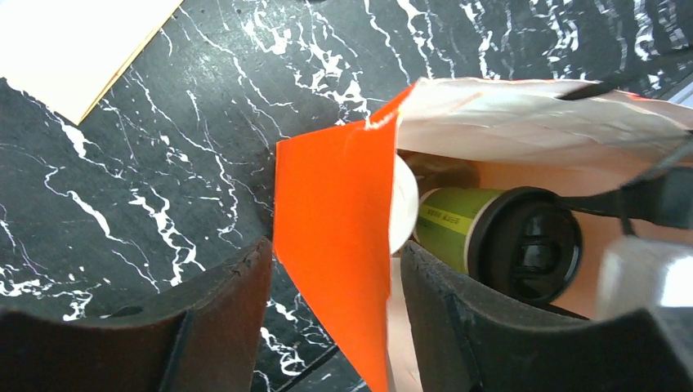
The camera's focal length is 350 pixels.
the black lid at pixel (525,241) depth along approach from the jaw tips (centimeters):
4.1
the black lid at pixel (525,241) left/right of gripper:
right
